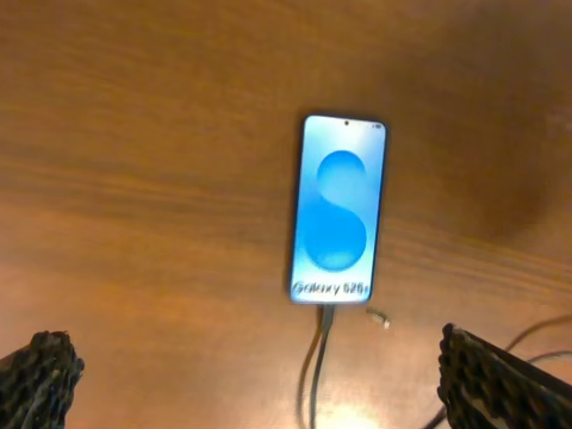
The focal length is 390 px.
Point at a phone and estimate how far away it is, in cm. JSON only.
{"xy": [344, 148], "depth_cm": 31.9}
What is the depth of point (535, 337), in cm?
39.1
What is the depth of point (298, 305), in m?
0.33
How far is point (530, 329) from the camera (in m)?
0.39
